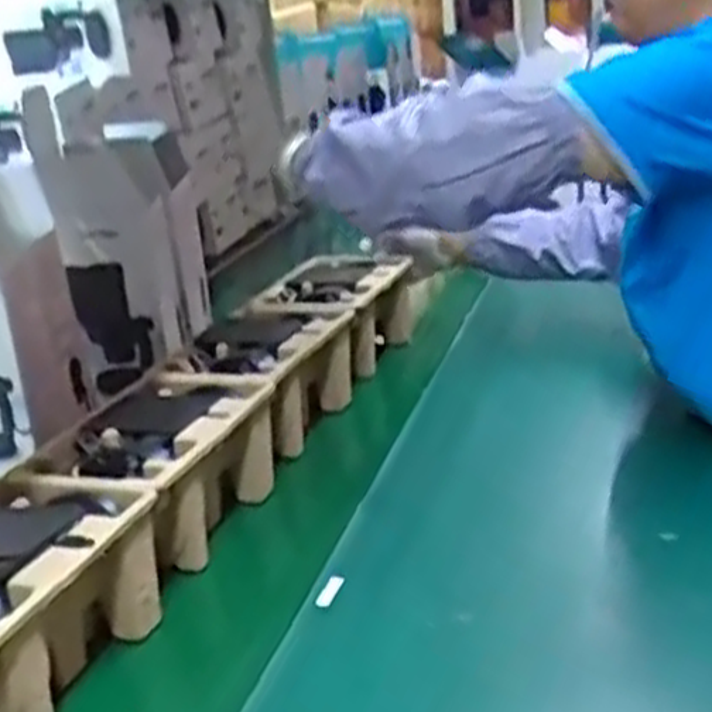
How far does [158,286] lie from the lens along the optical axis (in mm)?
1230

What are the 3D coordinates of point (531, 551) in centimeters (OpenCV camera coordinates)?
(17.0, 18.9, 99.1)

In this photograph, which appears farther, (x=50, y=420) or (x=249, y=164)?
(x=249, y=164)

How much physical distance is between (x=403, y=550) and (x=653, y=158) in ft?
1.403

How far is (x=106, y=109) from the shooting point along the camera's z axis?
1570mm

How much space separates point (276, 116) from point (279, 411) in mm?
1273

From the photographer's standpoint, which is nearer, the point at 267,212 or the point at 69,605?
the point at 69,605

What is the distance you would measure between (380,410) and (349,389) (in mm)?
94

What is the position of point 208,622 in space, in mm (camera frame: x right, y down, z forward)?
(-127, 229, 885)

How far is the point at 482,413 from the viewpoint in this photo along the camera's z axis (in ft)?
3.917

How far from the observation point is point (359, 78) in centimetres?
286.0

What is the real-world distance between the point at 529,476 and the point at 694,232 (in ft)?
0.987

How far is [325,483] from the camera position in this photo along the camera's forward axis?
114.0 centimetres

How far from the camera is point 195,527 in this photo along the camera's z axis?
0.856 metres

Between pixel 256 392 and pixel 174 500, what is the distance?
0.584 ft

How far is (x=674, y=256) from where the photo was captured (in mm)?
941

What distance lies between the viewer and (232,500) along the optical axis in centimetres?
95.8

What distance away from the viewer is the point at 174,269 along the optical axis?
1.319m

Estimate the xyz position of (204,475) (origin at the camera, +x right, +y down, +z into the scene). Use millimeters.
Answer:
(-126, 99, 860)

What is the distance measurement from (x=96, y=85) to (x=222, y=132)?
0.392 metres

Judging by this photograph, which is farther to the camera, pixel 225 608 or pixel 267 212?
pixel 267 212

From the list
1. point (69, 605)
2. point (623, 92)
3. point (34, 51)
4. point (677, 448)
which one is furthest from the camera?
point (34, 51)

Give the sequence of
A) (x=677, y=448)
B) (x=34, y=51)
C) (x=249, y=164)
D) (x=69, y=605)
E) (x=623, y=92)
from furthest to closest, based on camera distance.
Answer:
(x=249, y=164) > (x=34, y=51) > (x=677, y=448) > (x=623, y=92) > (x=69, y=605)
